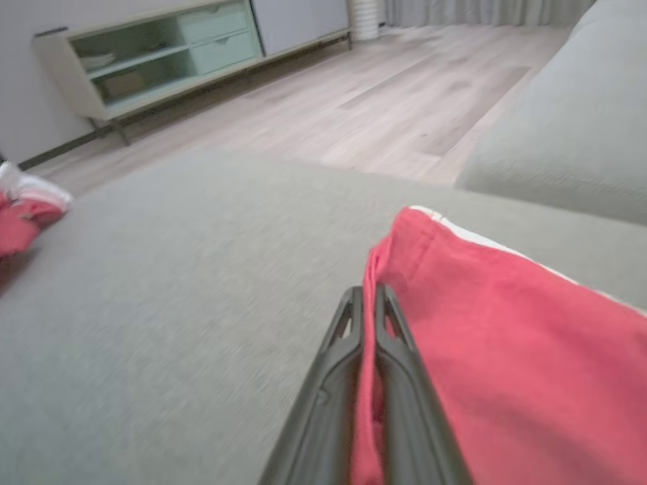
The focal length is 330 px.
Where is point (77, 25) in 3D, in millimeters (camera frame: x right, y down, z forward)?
(-1207, -1064, 1800)

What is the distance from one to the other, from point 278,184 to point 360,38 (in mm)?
3096

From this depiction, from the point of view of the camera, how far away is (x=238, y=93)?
7.383 feet

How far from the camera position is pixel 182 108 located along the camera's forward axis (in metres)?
2.19

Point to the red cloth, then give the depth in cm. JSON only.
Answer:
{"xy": [538, 351], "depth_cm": 13.9}

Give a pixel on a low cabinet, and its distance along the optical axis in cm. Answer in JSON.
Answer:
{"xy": [168, 54], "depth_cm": 182.2}

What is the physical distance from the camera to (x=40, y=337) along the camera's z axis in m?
0.26

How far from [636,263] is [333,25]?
112.46 inches

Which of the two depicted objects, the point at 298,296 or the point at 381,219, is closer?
the point at 298,296

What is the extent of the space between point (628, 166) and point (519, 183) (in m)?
0.12

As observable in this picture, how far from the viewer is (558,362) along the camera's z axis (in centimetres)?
13.4

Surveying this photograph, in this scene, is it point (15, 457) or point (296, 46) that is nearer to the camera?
point (15, 457)

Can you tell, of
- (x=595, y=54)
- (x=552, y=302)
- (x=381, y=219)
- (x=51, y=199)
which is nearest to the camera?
(x=552, y=302)

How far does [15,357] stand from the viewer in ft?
0.83

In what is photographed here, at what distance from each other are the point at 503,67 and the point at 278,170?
200.7cm

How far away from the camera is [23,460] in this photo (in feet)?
0.62

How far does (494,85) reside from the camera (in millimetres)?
1646

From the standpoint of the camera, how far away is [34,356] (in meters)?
0.25

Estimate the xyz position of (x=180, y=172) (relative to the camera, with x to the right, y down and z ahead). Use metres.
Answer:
(-0.187, -0.091, 0.471)
